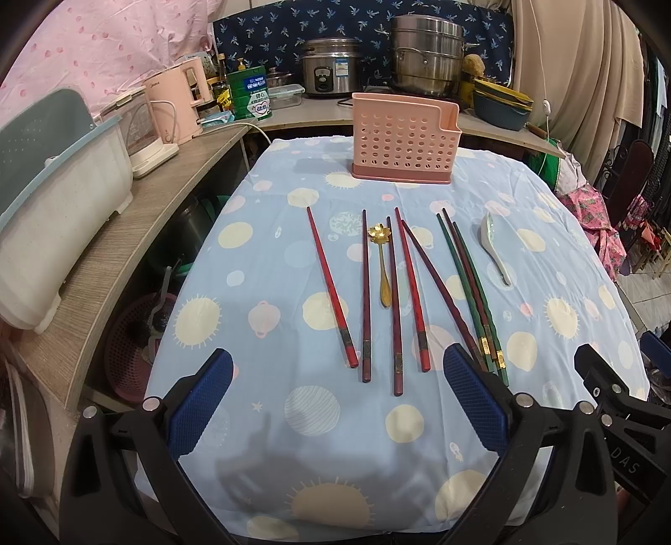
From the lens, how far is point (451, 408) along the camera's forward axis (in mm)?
189

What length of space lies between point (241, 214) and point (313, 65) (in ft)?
2.527

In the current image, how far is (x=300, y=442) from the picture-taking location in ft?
0.588

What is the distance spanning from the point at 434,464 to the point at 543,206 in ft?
1.658

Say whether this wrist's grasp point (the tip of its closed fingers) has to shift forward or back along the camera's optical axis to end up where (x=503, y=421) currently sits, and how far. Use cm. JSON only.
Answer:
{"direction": "back", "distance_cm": 7.3}

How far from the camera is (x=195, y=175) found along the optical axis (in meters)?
0.407

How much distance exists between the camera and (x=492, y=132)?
614mm

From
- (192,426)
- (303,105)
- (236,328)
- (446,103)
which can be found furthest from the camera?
(303,105)

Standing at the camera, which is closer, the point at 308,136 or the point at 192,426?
the point at 192,426

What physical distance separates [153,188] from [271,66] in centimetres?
102.3

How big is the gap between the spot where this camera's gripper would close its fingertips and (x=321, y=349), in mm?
112

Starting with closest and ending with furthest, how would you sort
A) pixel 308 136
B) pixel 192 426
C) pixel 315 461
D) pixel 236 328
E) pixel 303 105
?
1. pixel 192 426
2. pixel 315 461
3. pixel 236 328
4. pixel 308 136
5. pixel 303 105

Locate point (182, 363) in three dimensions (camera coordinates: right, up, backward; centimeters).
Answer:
(-16.1, -9.6, -22.3)

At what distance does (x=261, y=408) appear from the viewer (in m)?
0.198

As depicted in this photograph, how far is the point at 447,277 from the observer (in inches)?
11.18

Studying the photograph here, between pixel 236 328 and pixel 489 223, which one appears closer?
pixel 236 328

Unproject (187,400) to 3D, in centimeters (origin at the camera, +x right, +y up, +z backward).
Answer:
(-5.1, -4.4, -6.9)

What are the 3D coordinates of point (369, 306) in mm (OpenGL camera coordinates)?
(34, -36, -262)

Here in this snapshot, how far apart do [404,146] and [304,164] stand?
0.642 feet

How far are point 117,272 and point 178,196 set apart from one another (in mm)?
173

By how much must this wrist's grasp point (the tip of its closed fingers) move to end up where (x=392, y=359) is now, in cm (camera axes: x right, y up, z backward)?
(5.3, -4.7, -9.5)

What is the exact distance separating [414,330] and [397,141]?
0.984 feet

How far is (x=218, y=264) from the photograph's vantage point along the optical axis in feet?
1.021

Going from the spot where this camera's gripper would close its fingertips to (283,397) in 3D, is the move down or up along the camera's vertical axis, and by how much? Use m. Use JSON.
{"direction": "down", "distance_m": 0.076}

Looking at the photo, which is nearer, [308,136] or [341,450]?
[341,450]

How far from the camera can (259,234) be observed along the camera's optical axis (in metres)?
0.341

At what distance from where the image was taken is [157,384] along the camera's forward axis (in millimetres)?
206
